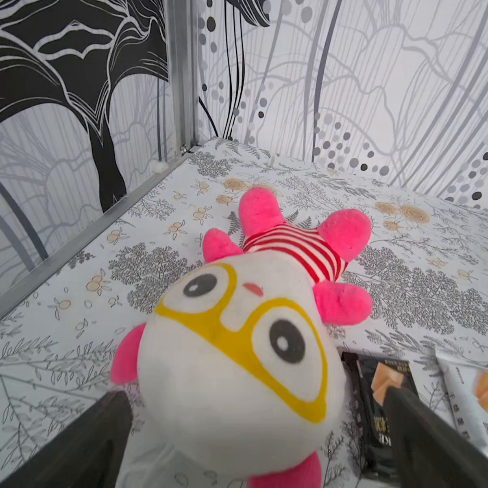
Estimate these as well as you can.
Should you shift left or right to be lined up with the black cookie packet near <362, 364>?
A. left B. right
B
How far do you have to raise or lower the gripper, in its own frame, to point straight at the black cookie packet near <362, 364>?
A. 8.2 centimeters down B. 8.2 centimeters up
A
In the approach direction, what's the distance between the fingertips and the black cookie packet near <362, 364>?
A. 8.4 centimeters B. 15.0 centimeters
A
